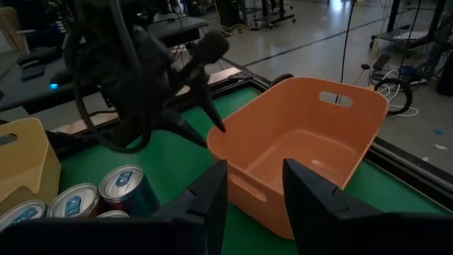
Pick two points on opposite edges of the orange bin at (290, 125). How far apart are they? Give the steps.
Actual size ≈ 28.3 cm
Opposite edges: (233, 202), (351, 85)
Size in the image = √((351 - 233)² + (202 - 85)²) = 166 px
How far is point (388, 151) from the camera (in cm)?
41.0
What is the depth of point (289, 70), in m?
2.743
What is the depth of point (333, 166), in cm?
41.1
